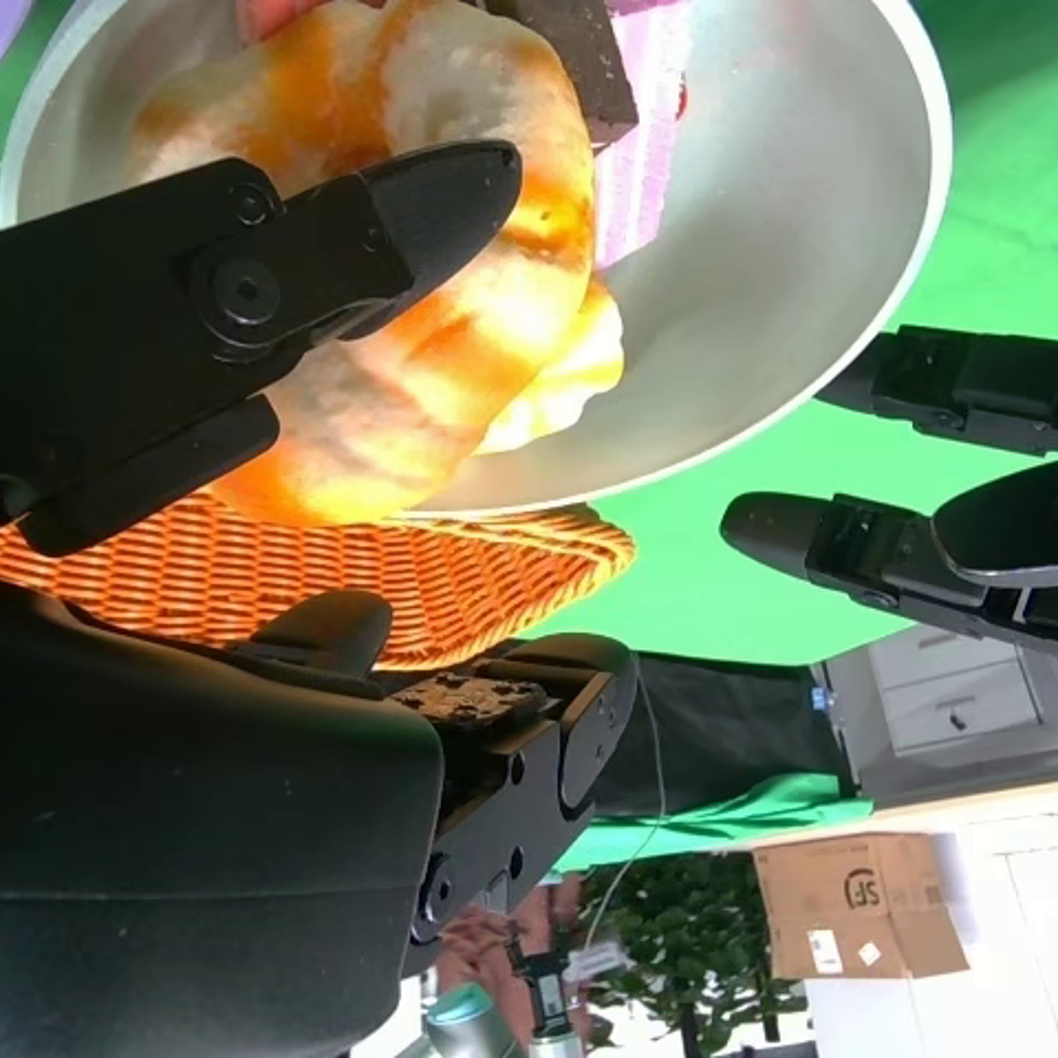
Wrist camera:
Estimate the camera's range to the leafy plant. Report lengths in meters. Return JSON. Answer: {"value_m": 3.675}
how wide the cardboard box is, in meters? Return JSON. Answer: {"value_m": 0.395}
